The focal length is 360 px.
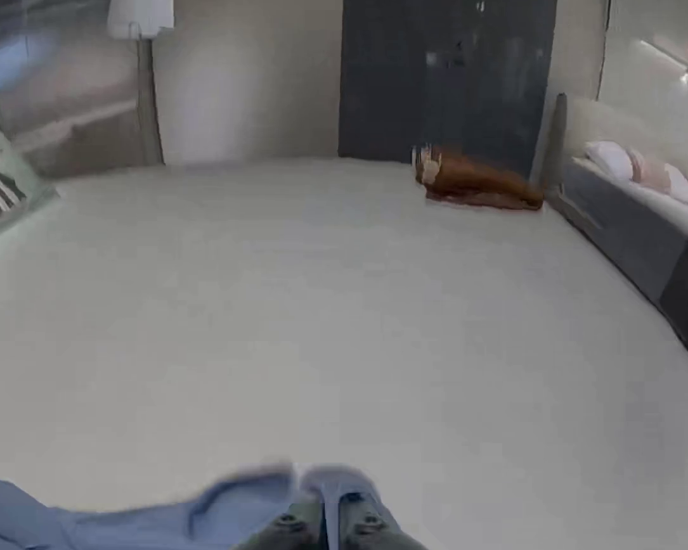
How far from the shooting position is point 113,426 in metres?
0.241

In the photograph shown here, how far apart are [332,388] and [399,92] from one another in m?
2.470

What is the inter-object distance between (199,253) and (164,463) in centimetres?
34.2

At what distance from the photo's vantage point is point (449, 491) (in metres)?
0.212

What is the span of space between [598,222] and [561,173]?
0.625 meters

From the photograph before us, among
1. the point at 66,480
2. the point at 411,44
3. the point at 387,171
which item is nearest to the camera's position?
the point at 66,480

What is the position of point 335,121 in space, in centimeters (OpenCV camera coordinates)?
(-5.4, -107.9, 241.8)

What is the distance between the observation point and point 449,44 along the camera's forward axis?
6.916ft

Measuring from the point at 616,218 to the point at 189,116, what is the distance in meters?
2.812

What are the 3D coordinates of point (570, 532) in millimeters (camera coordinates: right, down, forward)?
(165, 173, 176)

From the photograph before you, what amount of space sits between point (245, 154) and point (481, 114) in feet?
5.582

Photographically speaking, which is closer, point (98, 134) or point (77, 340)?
point (77, 340)

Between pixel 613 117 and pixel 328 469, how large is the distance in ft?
9.681

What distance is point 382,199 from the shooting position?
72.7cm

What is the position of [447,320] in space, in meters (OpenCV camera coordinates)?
(0.114, 0.048, 0.385)

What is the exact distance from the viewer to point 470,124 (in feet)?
7.817

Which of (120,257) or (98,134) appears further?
(98,134)

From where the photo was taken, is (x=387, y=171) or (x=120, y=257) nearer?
(x=120, y=257)

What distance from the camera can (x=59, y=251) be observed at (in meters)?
0.542

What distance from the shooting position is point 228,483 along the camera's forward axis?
0.205m

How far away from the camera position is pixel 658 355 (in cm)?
34.8

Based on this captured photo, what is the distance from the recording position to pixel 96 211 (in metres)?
0.716

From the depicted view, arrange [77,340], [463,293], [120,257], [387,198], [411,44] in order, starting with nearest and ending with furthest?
[77,340]
[463,293]
[120,257]
[387,198]
[411,44]
